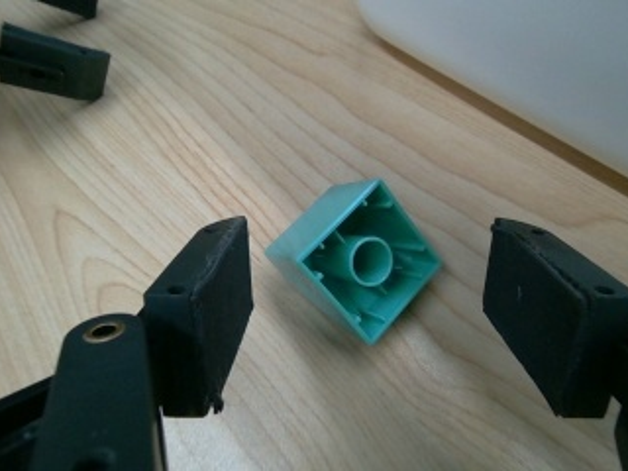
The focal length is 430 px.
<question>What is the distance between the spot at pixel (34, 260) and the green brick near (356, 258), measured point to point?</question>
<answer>Approx. 12.5 centimetres.</answer>
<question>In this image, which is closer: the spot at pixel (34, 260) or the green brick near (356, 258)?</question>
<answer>The green brick near (356, 258).</answer>
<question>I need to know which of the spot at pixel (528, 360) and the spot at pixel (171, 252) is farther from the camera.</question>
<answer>The spot at pixel (171, 252).</answer>
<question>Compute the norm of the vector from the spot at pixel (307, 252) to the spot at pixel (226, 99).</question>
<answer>Approx. 11.2 centimetres.</answer>
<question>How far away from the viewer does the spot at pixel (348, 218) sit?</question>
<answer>Approx. 12.0 centimetres.</answer>
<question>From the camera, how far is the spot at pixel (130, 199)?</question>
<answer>Approx. 16.9 centimetres.</answer>
